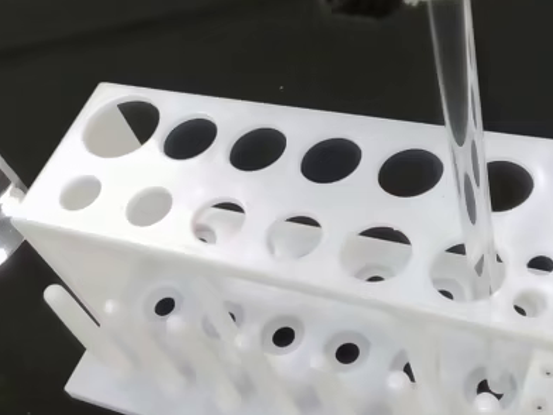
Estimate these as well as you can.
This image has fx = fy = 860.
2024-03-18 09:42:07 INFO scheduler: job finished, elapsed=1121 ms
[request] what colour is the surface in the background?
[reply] it's black or very dark.
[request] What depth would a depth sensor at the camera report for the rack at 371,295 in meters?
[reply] 0.256 m
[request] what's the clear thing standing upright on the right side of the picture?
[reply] it looks like a clear test tube.
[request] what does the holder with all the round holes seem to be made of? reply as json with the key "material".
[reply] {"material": "plastic"}
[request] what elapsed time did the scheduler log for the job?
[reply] 1121 ms
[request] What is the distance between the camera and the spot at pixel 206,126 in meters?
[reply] 0.329 m
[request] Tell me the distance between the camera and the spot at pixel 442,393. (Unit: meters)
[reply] 0.297 m
